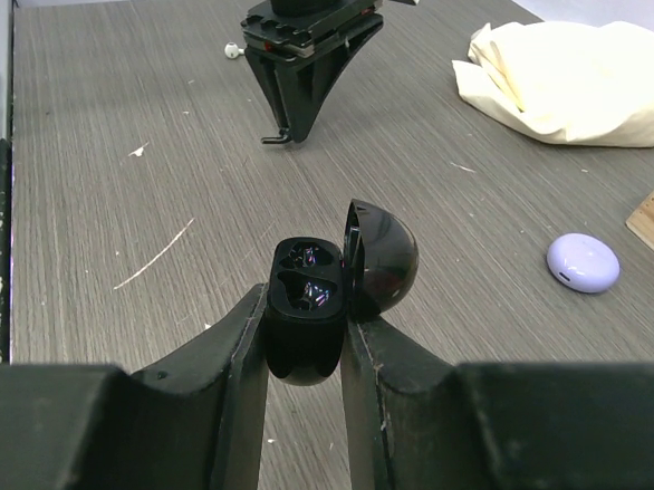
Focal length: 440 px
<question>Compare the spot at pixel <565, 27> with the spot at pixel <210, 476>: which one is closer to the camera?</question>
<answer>It looks like the spot at pixel <210, 476> is nearer.</answer>
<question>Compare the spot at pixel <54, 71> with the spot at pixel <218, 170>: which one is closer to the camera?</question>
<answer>It looks like the spot at pixel <218, 170> is nearer.</answer>
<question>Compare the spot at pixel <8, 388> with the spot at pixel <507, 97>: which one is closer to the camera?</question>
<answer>It looks like the spot at pixel <8, 388> is nearer.</answer>
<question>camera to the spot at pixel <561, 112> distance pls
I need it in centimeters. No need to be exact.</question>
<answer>It's about 43 cm away.</answer>
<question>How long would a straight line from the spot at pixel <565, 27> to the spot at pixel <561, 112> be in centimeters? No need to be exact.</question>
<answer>roughly 12 cm</answer>
